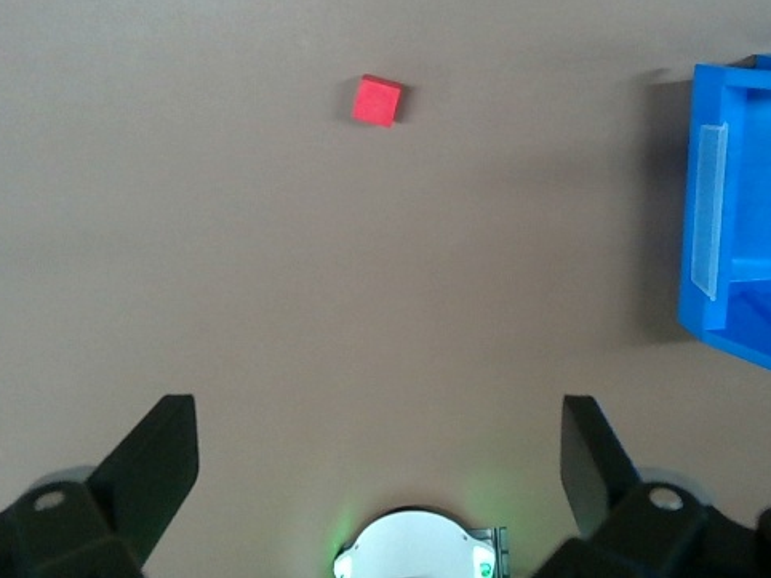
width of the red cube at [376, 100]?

0.036 m

